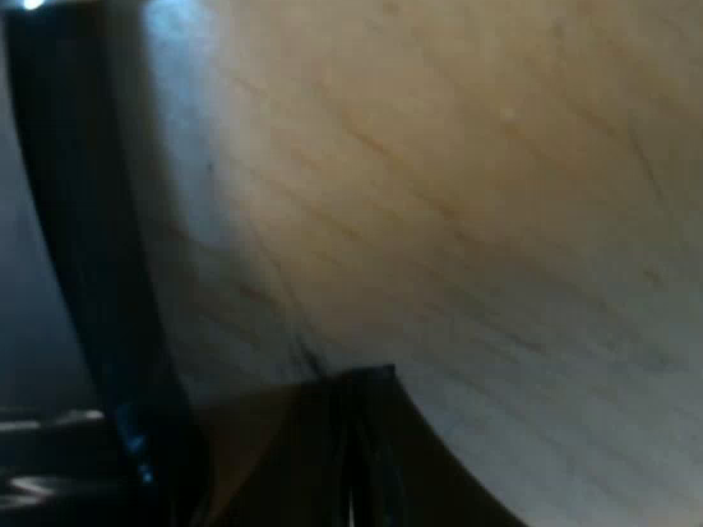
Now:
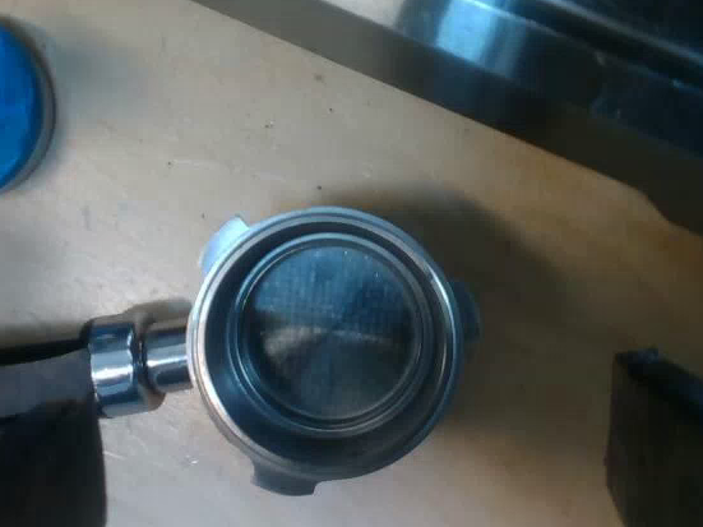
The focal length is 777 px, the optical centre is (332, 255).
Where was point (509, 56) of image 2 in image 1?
out of view
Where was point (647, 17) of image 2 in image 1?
out of view
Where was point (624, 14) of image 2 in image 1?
out of view
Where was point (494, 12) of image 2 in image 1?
out of view
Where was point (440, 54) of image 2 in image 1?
out of view
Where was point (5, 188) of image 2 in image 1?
out of view
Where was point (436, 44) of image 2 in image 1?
out of view
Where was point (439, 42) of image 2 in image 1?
out of view
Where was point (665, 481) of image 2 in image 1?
on the gripper
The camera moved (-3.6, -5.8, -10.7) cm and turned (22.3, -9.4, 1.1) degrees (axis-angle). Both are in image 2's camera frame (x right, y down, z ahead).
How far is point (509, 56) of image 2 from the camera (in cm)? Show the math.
In image 1: out of view, so can't triangulate
Depth ≈ 14.8 cm
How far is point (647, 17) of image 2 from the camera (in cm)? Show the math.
In image 1: out of view, so can't triangulate
Depth ≈ 13.8 cm
